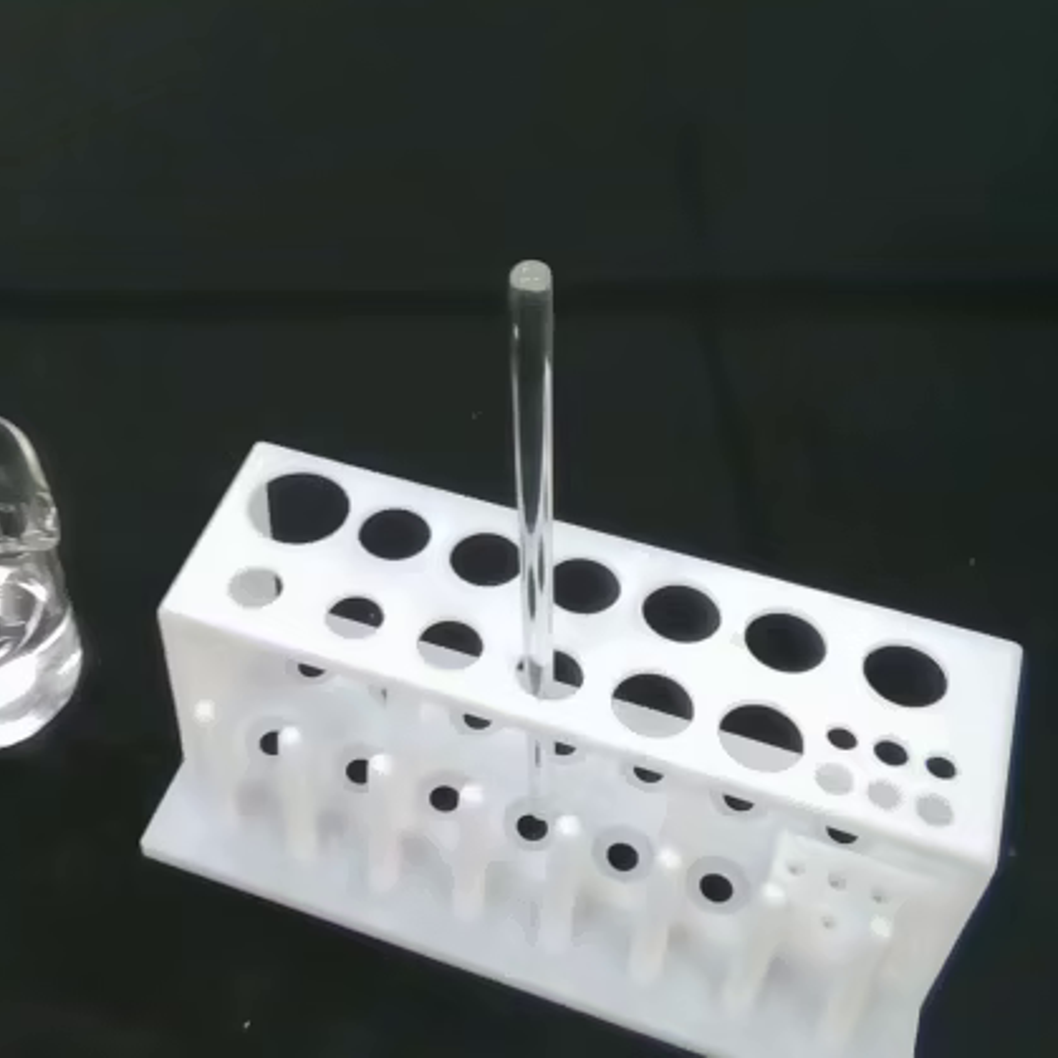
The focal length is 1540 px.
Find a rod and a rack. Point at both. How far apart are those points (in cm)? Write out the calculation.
Rod: at (534, 478), depth ≈ 32.7 cm
Rack: at (597, 796), depth ≈ 48.2 cm
Difference in the image plane ≈ 10.9 cm
Depth difference = 48.2 − 32.7 = 15.5 cm
Straight-line distance = √(difference in the image plane² + depth difference²) = √(10.9² + 15.5²) = 18.9 cm
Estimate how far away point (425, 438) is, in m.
0.598
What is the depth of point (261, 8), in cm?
81.7
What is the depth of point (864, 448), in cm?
58.9
